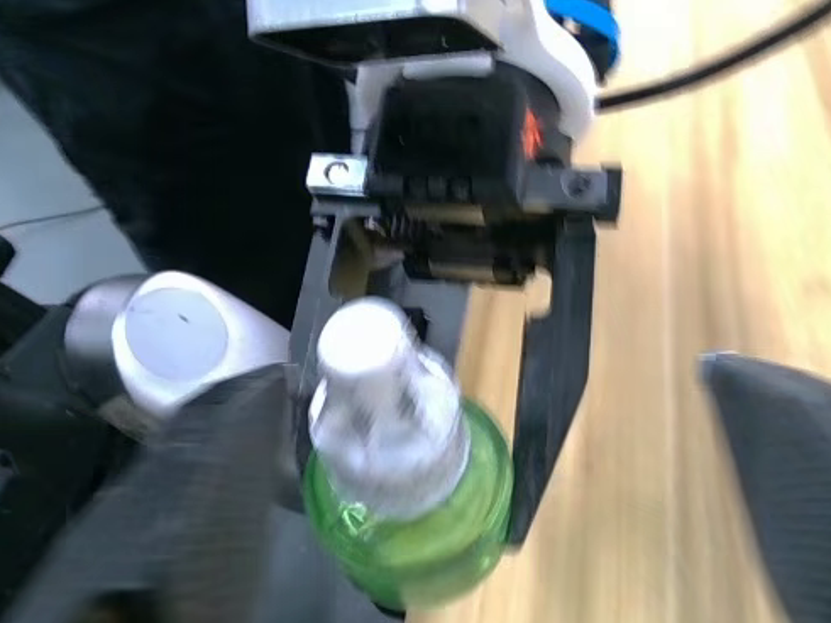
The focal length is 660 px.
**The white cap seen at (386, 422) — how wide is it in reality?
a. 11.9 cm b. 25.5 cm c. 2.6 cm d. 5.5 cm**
c.

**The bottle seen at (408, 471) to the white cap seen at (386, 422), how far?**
1.0 cm

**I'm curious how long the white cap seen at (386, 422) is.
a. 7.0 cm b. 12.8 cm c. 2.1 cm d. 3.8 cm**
d.

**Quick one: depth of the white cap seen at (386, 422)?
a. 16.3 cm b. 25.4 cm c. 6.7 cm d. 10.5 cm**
d.

